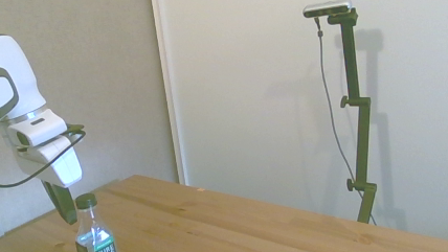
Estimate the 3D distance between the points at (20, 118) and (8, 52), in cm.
10.4
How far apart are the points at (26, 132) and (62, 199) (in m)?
0.15
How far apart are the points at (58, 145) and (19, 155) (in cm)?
16.0
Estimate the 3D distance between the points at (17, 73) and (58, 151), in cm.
13.8
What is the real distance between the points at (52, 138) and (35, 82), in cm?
10.4
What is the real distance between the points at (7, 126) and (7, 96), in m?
0.07
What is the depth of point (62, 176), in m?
0.64
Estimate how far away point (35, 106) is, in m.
0.67
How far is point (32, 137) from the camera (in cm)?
62.6
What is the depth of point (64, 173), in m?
0.65
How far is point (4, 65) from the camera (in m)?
0.63
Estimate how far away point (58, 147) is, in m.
0.64
